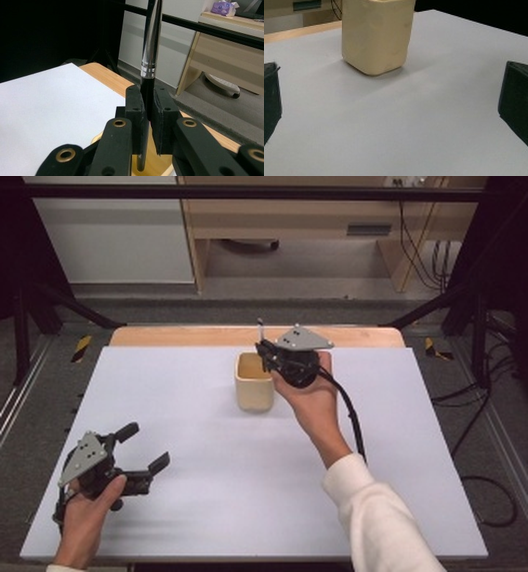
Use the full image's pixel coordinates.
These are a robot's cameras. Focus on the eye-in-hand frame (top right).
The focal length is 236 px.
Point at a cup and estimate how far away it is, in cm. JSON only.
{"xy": [378, 30], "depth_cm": 29.6}
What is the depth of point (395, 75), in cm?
34.4
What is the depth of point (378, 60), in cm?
31.8
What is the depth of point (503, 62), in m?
0.412
